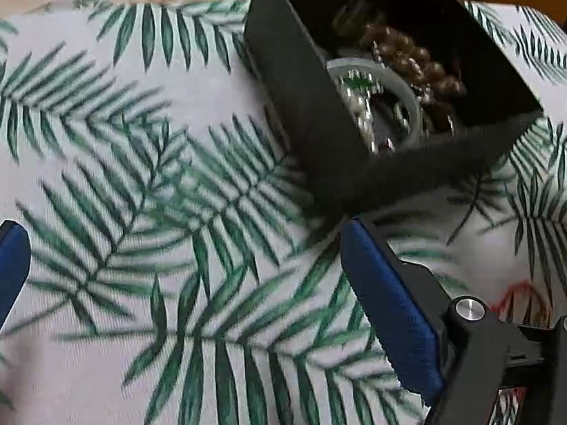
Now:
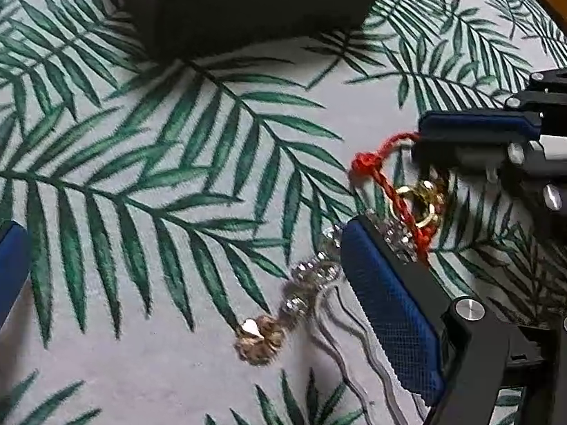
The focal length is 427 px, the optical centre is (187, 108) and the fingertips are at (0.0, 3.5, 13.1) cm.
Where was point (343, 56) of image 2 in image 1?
[475, 205]
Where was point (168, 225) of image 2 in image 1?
[337, 380]
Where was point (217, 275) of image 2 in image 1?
[371, 418]
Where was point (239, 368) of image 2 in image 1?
out of view
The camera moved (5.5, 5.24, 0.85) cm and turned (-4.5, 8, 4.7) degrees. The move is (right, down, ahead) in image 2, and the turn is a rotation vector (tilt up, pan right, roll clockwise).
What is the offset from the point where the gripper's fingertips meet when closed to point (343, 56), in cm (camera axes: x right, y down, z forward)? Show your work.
Same point in image 1: (475, 205)
Lens distortion: too large to triangulate
Depth by eye ≈ 20.9 cm
Right of the camera ≈ 8.1 cm
Down from the camera ≈ -2.7 cm
Offset = (right, down, depth) - fingertips = (8.1, -2.7, 20.9) - (0.0, 3.5, 13.1) = (8.1, -6.2, 7.8) cm
Would closing now pinch that exact spot? no
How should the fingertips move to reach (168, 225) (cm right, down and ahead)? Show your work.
Same point in image 1: (337, 380)
Lens distortion: too large to triangulate
Depth by eye ≈ 14.5 cm
Right of the camera = (x - centre x) * depth / focal length = (168 - 187) * 14.5 / 427 = -0.6 cm
Down from the camera = (y - centre y) * depth / focal length = (225 - 108) * 14.5 / 427 = 4.0 cm
Offset = (right, down, depth) - fingertips = (-0.6, 4.0, 14.5) - (0.0, 3.5, 13.1) = (-0.6, 0.5, 1.4) cm
Would closing now pinch that exact spot? maybe
